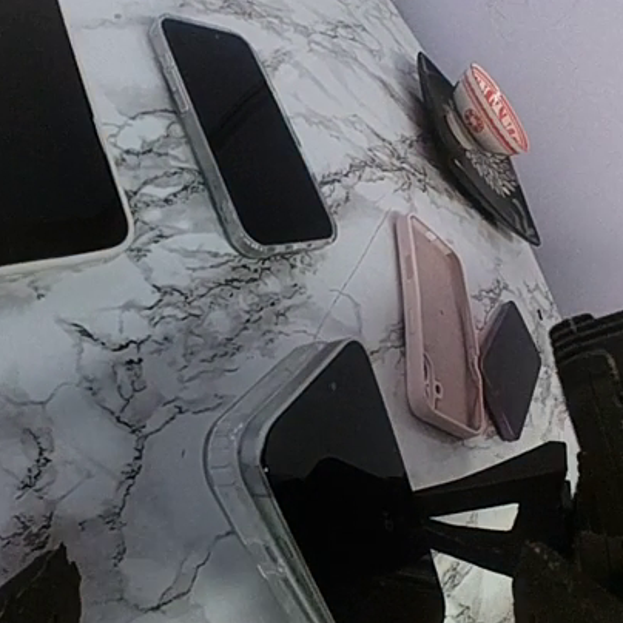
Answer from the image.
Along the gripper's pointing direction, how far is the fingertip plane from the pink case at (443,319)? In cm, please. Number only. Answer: 25.1
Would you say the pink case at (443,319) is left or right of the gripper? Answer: right
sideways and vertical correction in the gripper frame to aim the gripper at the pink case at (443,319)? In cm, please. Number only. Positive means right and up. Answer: 10.3, -6.1
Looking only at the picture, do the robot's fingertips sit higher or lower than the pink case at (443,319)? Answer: lower
